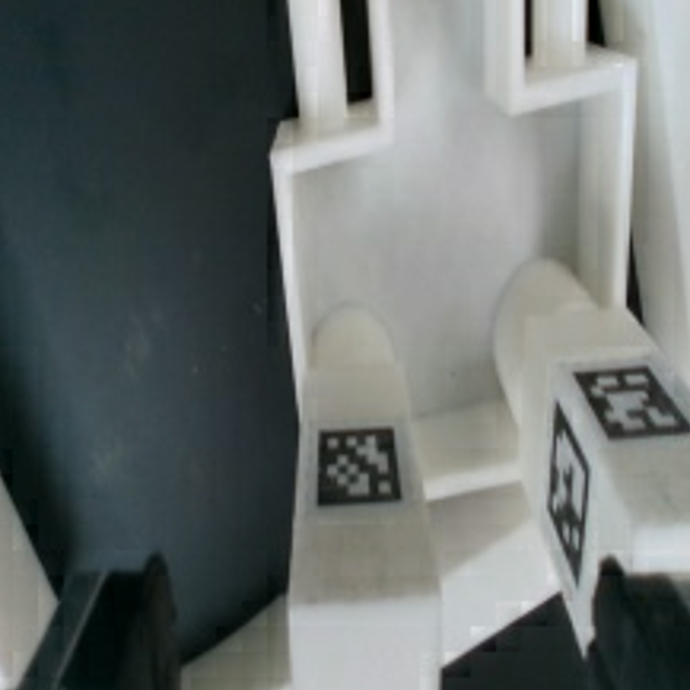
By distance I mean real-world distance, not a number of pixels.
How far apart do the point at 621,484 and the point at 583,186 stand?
0.260 feet

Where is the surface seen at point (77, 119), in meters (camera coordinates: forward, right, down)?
(0.165, -0.087, -0.041)

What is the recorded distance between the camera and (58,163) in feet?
0.550

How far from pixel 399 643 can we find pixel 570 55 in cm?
11.1

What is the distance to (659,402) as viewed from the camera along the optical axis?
4.93 inches

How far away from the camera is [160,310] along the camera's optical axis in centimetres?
18.0

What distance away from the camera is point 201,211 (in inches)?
6.79

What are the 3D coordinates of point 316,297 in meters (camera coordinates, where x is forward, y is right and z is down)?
(0.179, -0.010, -0.010)

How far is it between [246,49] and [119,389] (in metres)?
0.085

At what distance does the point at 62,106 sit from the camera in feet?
0.537

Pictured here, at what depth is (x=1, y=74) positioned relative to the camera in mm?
161

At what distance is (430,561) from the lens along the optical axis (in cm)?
10.5

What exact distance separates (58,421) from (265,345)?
7.9cm

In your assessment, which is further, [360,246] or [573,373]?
[360,246]

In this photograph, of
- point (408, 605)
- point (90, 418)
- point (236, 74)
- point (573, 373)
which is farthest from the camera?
point (90, 418)

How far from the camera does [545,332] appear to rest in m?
0.149

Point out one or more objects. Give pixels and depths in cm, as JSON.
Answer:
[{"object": "slotted white panel", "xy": [434, 151], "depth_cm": 16.9}]

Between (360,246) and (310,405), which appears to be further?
(360,246)
